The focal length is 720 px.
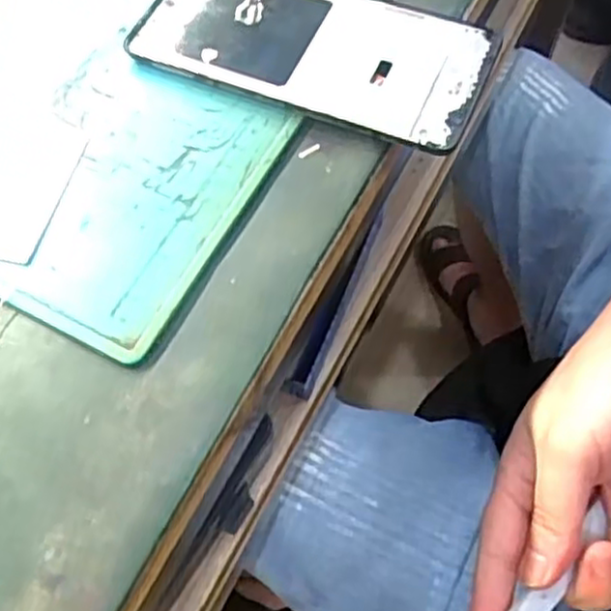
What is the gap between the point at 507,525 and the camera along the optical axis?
0.33 m

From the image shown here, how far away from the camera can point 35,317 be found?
27.7 centimetres

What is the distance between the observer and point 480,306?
969 millimetres

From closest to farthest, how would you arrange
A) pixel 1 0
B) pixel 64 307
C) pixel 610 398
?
pixel 64 307 → pixel 610 398 → pixel 1 0

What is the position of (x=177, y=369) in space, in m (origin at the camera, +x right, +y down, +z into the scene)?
(-0.048, 0.024, 0.267)

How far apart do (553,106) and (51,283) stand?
479 mm

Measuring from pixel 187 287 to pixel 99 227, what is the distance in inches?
1.94

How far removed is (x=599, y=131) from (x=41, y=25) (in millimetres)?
442

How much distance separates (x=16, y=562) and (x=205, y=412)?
0.255 ft

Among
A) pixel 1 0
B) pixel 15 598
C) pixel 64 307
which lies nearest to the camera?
pixel 15 598

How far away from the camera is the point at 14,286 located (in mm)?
282

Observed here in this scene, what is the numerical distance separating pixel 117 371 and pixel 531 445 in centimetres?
18.5

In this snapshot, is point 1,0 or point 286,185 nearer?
point 286,185

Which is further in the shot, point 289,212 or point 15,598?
point 289,212

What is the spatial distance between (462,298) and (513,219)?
47.8cm

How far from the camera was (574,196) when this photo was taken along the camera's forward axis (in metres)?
0.58

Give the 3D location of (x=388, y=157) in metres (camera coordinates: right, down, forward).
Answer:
(0.035, -0.063, 0.303)

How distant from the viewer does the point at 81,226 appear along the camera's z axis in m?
0.30

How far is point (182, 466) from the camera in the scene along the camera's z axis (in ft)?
0.82

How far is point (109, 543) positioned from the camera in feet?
0.79

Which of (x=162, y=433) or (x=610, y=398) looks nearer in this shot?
(x=162, y=433)

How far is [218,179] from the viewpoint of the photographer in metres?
0.30

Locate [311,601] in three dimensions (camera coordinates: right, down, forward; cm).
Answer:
(0.4, 19.6, 48.7)
